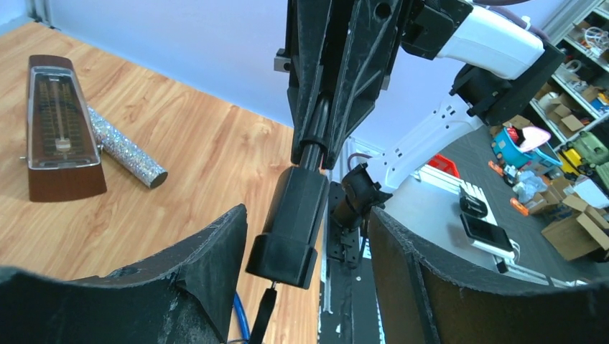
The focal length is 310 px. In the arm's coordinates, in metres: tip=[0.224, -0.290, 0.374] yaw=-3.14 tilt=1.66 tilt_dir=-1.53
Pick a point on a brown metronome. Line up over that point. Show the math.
Brown metronome: pixel (64, 160)
Spot straight below the gripper: (307, 211)
Error right in the picture ≈ -0.243 m
Error up in the picture ≈ 0.213 m
Picture right, in the arm's axes = (cos(yaw), sin(yaw)) = (cos(-3.14), sin(-3.14)) = (-1.000, -0.002)
Picture up, in the arm's axes = (-sin(yaw), cos(yaw)) = (0.002, -1.000)
Move = error right * picture right + error up * picture up = -0.243 * (-1.000, -0.002) + 0.213 * (0.002, -1.000) = (0.243, -0.213) m
Target = tip + move = (0.224, -0.290) + (0.243, -0.213) = (0.467, -0.503) m
Distance to move = sqrt(0.243^2 + (-0.213)^2) = 0.323 m
Lined up to begin with (within 0.02 m)? 0.323 >= 0.02, so no
